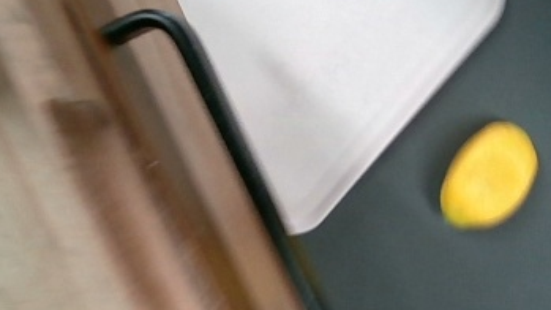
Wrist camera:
**What's the end-to-end length of the yellow lemon near <491, 174> (inches)?**
3.3 in

**Is the yellow lemon near <491, 174>'s width bigger than 1 in?**
yes

**So how far away from us is the yellow lemon near <491, 174> in this picture (inches)?**
17.2 in

